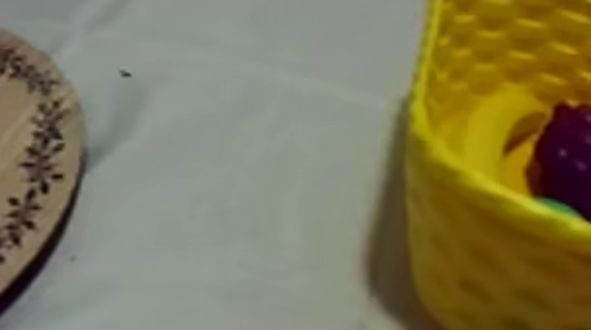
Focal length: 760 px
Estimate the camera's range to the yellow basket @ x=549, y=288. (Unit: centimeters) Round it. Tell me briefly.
28 cm from the camera.
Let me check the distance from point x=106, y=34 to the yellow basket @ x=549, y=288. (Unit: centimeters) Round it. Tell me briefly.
About 34 cm.
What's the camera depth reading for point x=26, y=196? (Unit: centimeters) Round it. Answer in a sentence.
Its depth is about 36 cm.
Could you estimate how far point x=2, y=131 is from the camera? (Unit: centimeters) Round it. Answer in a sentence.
Point x=2, y=131 sits about 40 cm away.
